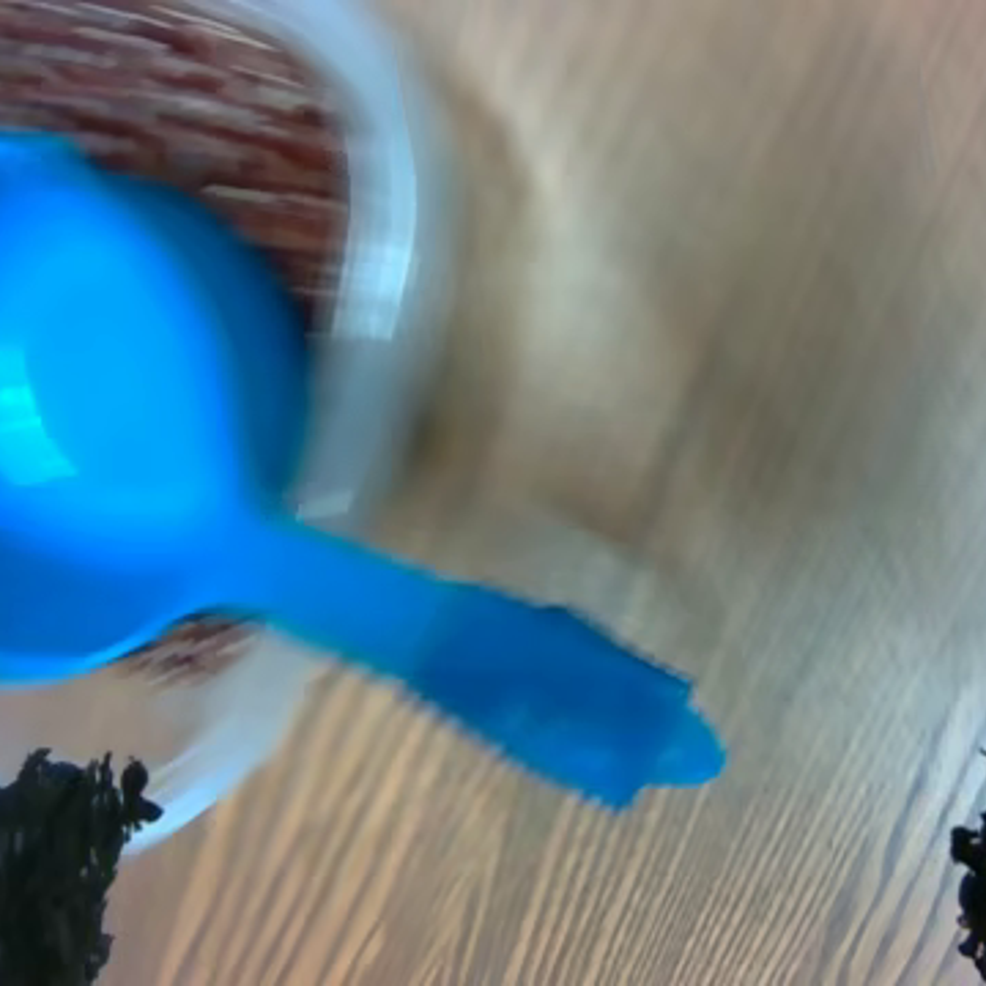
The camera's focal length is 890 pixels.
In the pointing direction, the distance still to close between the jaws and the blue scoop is 0.103 m.
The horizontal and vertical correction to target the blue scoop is 0.113 m to the left and 0.020 m up.
